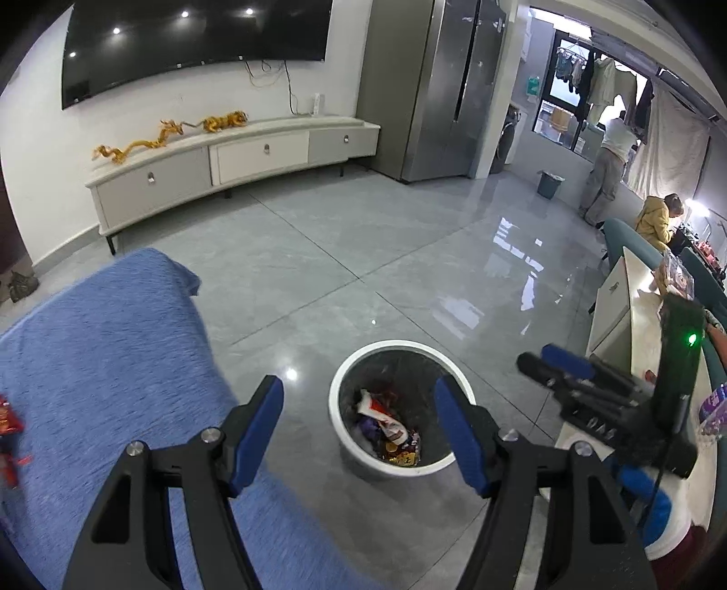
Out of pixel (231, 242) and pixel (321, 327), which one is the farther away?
pixel (231, 242)
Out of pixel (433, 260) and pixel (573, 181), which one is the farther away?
pixel (573, 181)
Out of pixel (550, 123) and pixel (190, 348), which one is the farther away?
pixel (550, 123)
